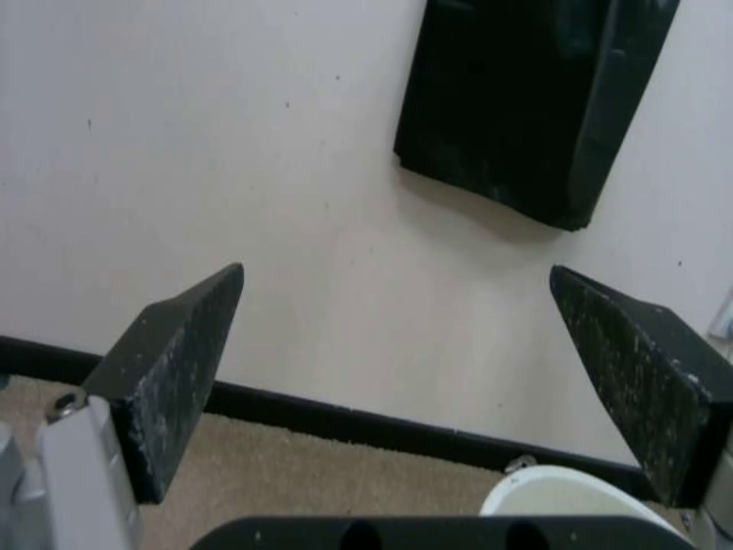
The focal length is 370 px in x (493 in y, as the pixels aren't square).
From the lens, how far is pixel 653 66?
43.6cm

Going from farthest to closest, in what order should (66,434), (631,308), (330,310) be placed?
1. (330,310)
2. (631,308)
3. (66,434)

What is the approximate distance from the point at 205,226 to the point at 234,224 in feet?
0.141

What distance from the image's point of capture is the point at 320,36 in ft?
1.496

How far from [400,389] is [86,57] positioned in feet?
1.892

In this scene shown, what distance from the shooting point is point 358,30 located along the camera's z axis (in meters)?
0.454

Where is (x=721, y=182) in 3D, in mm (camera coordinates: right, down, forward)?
(503, -99, 516)

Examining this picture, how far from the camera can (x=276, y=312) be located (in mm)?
600

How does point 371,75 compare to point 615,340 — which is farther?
point 371,75

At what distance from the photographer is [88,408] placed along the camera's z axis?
0.068 metres

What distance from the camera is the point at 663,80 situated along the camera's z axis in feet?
1.541

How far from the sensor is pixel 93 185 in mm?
522

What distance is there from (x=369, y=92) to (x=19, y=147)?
18.81 inches

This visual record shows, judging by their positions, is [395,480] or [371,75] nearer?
[371,75]

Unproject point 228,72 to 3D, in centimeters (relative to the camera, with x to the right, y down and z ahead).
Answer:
(-17.2, -19.5, 47.1)

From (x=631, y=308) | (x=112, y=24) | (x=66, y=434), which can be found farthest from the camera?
(x=112, y=24)

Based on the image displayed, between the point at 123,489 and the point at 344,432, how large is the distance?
645 millimetres

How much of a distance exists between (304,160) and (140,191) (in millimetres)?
237

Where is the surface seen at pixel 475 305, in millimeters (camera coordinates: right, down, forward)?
(177, 35, 593)

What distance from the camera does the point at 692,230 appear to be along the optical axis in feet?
1.778

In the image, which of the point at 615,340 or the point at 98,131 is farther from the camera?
the point at 98,131

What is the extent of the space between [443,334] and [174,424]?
0.557 metres

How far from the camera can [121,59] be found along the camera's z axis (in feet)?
1.521
